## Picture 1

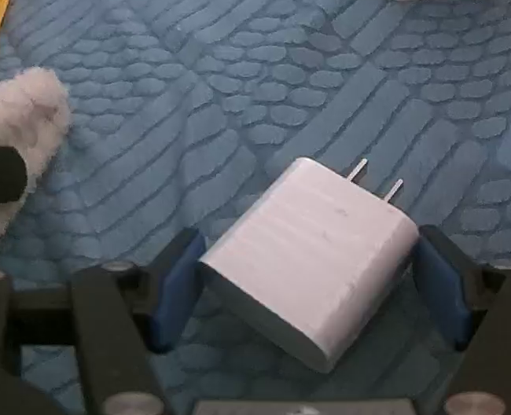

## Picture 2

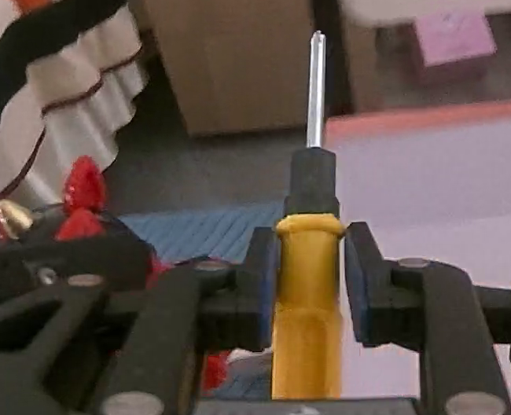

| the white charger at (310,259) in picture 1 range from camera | 0.132 meters |
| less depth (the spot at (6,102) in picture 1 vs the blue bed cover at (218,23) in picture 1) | The spot at (6,102) in picture 1 |
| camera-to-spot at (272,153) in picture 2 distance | 1.176 meters |
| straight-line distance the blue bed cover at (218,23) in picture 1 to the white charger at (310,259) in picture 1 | 0.150 meters |
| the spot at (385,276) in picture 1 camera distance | 0.132 meters |
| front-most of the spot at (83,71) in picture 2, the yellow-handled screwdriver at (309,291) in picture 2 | The yellow-handled screwdriver at (309,291) in picture 2 |
